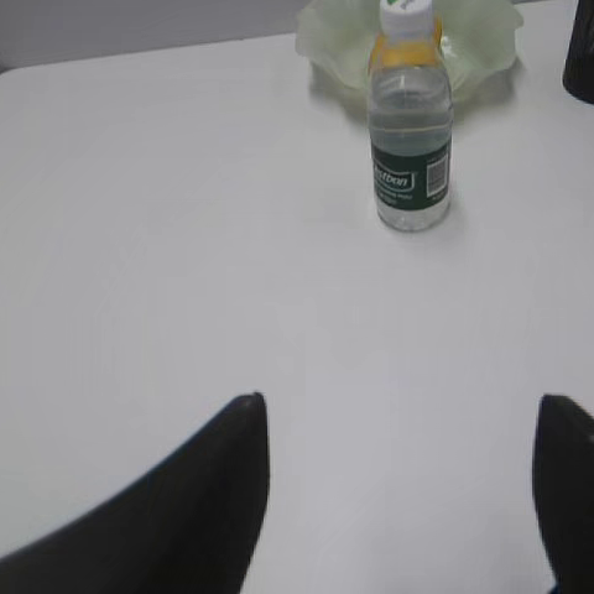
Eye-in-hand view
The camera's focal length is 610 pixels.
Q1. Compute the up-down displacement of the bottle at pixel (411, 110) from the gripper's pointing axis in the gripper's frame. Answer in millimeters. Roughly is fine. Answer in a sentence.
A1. Relative to where the jaws point in the wrist view, the bottle at pixel (411, 110) is 32 mm up.

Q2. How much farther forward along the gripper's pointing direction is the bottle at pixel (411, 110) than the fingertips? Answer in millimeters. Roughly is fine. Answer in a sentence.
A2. Moving straight along its axis, the tool tip reaches the level of the bottle at pixel (411, 110) after 303 mm.

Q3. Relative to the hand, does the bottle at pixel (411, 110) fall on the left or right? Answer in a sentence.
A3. Measured against the claw, the bottle at pixel (411, 110) lies right.

